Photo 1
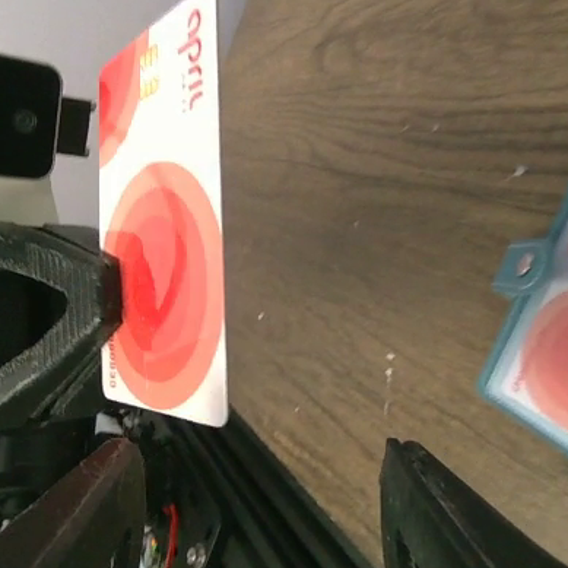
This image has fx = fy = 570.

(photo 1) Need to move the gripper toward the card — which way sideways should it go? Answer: left
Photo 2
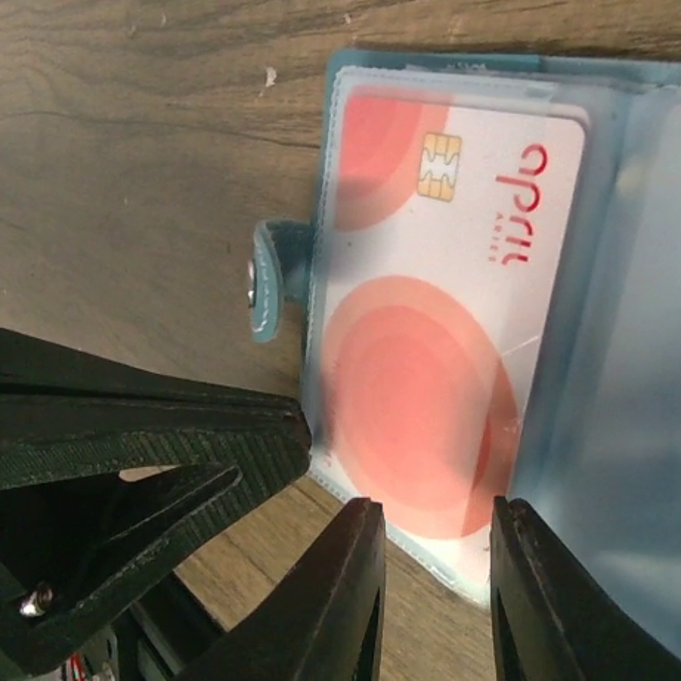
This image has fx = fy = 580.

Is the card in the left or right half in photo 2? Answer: right
